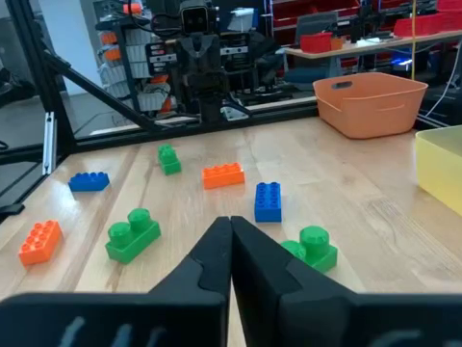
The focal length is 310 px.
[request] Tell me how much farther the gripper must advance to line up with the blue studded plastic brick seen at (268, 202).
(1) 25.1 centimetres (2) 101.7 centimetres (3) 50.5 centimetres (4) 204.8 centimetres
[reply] (1)
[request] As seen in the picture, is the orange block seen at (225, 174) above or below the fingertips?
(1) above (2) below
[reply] (1)
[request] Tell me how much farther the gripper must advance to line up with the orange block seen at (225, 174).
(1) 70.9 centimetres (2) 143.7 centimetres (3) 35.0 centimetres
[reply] (3)
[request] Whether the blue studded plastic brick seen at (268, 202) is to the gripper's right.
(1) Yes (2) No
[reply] (1)
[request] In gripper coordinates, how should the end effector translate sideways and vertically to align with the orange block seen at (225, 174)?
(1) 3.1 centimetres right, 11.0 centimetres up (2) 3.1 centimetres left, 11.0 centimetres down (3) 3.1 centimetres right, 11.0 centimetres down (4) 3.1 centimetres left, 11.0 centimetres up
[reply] (3)
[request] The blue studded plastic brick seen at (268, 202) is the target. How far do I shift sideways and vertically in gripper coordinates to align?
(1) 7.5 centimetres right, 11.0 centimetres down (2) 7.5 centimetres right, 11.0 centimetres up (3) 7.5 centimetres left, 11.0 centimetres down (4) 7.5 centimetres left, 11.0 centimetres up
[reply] (1)
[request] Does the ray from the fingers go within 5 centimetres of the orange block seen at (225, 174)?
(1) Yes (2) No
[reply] (2)
